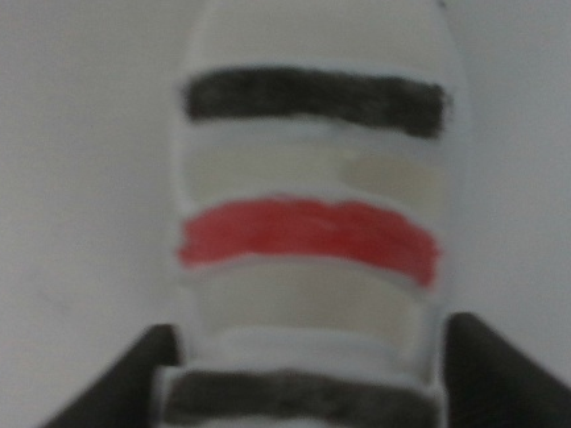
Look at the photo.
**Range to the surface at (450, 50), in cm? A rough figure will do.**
13 cm

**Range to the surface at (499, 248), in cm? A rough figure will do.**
13 cm

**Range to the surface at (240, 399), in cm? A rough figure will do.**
8 cm

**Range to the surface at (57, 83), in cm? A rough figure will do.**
14 cm

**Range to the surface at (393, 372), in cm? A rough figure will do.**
9 cm

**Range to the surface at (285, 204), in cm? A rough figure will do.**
9 cm

